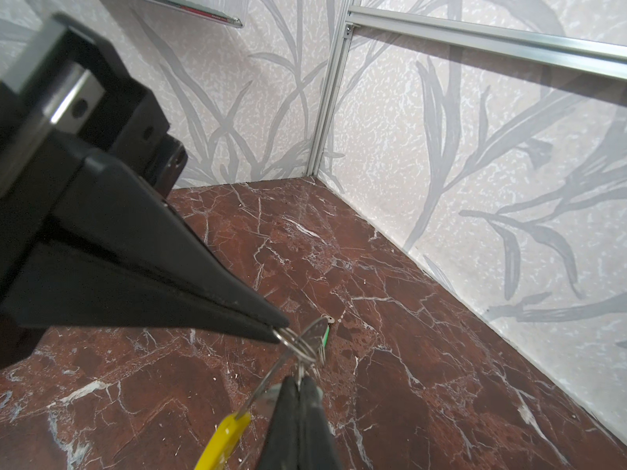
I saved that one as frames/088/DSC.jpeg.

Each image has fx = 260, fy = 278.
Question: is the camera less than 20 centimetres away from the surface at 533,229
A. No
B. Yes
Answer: A

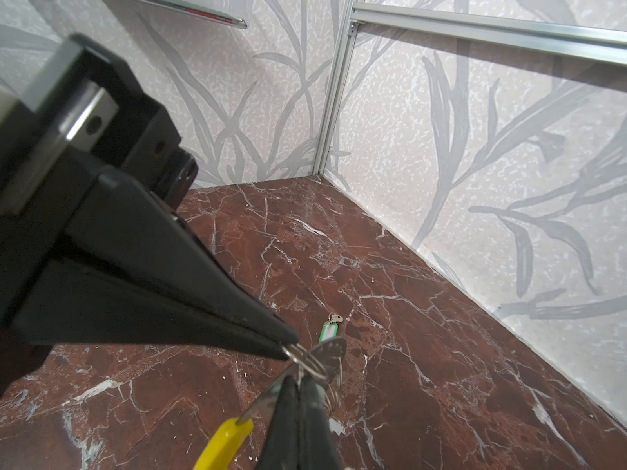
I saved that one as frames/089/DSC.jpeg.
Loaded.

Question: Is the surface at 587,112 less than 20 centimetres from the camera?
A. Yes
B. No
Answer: B

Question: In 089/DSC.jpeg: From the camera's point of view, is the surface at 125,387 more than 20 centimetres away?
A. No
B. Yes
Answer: B

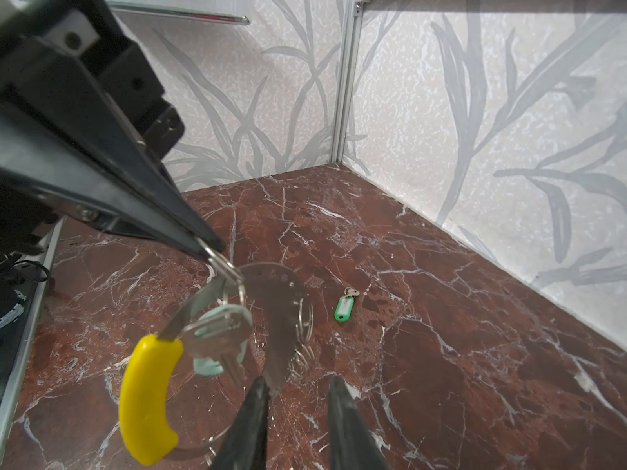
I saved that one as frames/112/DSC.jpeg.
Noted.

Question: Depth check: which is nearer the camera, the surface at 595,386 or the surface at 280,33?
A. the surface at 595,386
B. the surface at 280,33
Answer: A

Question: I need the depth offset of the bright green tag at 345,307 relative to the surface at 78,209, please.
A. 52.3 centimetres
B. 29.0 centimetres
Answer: B

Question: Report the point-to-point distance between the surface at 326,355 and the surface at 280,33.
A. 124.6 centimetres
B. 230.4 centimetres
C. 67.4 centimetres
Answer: C

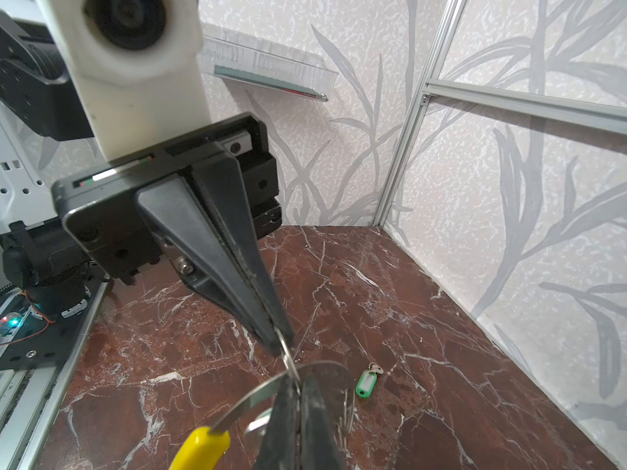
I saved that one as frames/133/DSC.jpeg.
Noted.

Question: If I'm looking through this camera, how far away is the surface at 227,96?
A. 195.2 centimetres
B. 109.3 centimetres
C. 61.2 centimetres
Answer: C

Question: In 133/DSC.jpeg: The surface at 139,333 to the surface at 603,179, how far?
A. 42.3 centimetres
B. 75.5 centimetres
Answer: B

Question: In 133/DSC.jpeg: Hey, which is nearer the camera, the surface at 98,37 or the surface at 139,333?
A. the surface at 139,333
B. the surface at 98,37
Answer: B

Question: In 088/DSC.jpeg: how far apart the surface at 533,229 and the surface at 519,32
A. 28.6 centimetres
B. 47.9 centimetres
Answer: A

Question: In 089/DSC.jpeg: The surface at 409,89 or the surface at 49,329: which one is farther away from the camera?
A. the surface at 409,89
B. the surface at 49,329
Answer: A

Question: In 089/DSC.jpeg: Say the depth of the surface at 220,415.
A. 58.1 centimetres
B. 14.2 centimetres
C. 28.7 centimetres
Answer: C

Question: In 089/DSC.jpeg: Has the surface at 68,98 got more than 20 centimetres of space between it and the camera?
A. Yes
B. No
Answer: B

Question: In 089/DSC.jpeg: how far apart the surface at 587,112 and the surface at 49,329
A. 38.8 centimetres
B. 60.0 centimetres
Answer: B

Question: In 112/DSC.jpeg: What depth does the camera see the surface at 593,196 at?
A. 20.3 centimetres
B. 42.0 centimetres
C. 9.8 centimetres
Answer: B

